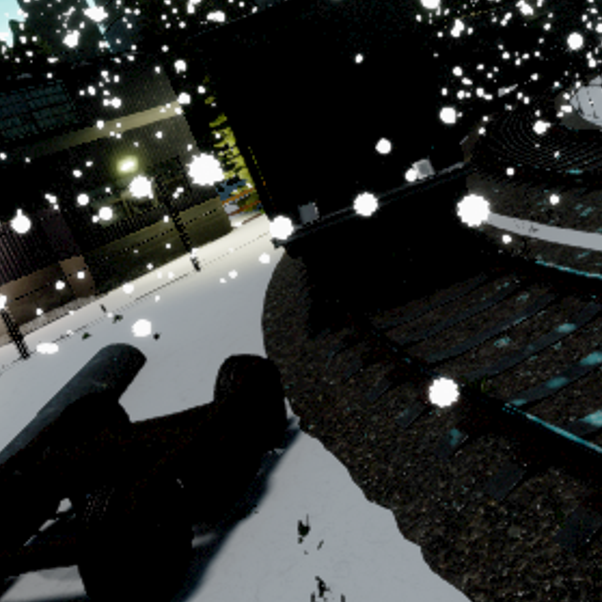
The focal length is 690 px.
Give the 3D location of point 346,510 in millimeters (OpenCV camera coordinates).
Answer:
(385, 1587, 5522)

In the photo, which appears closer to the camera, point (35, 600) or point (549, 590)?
point (549, 590)

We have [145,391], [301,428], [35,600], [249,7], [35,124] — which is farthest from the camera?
[249,7]

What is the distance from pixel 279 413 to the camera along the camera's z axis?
24.4 ft

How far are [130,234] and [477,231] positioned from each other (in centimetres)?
1661

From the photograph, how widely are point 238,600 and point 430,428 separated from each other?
1970mm

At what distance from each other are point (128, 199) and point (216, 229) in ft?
12.0

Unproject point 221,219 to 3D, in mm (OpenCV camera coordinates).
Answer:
(-3047, -3420, 28080)

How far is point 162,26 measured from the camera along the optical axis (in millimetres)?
35976

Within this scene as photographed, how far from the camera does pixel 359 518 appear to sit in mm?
5309

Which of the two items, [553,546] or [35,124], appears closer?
[553,546]

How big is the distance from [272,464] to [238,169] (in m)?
25.1

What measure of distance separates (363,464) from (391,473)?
41 cm

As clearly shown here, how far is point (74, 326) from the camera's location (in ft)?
67.4

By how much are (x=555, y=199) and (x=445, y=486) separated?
4.97m

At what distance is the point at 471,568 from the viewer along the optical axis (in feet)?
13.9

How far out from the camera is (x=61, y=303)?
26.2 metres

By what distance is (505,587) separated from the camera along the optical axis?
396 cm

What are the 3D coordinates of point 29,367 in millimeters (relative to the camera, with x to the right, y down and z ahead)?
(-6144, 1421, 17171)

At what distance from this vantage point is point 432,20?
41.4m

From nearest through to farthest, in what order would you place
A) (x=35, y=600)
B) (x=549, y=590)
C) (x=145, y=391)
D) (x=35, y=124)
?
1. (x=549, y=590)
2. (x=35, y=600)
3. (x=145, y=391)
4. (x=35, y=124)

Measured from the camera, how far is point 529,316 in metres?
7.20
